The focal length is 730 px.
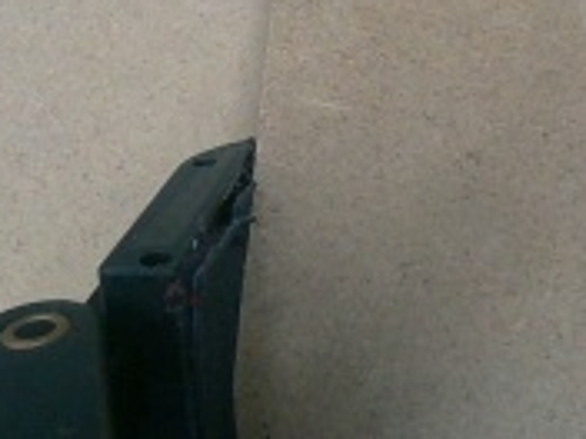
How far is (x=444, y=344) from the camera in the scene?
0.252 feet

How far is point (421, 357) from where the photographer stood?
3.01 inches

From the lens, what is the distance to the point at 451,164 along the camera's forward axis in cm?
8.6

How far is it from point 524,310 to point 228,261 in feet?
0.107

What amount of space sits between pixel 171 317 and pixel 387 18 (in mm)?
52

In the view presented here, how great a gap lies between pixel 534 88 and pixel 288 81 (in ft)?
0.104

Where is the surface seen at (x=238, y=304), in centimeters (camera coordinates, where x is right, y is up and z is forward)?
(-0.6, -0.9, 8.0)

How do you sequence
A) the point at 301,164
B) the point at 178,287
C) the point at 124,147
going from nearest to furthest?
the point at 178,287 < the point at 301,164 < the point at 124,147

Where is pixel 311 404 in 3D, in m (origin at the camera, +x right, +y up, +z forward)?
(0.002, -0.019, 0.076)

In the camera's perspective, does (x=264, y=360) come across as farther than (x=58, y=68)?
No

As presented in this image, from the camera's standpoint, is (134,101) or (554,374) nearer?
(554,374)

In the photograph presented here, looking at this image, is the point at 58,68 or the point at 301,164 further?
the point at 58,68

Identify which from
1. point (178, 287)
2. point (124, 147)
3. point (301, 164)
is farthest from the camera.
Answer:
point (124, 147)

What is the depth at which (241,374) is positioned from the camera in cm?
7.8

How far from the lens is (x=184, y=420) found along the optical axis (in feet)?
0.232

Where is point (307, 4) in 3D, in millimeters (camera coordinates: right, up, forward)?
(2, 29, 97)

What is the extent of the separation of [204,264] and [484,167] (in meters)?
0.036

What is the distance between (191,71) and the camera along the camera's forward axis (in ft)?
0.409

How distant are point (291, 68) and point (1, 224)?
56 mm

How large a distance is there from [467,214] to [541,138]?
15 mm

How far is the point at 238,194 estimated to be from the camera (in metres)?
0.083

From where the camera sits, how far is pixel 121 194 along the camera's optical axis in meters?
0.119

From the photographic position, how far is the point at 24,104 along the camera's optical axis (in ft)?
0.416
